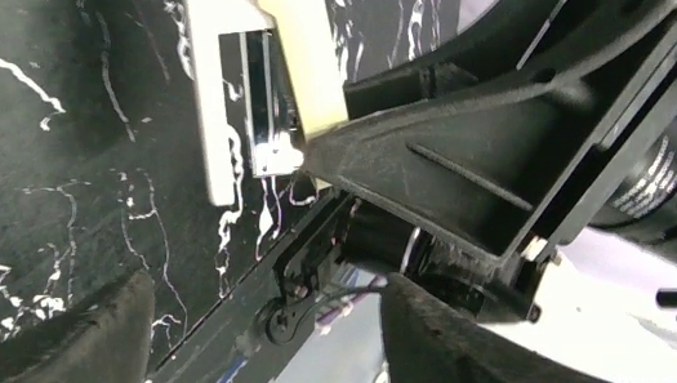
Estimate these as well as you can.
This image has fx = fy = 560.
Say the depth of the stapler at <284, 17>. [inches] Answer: 6.8 inches.
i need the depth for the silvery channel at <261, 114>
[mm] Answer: 191 millimeters.
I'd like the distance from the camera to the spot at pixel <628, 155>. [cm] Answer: 19.9 centimeters.
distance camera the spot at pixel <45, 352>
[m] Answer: 0.082 meters.
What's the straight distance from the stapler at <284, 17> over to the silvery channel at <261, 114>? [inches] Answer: 1.3 inches.
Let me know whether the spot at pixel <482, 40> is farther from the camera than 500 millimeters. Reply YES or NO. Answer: NO.
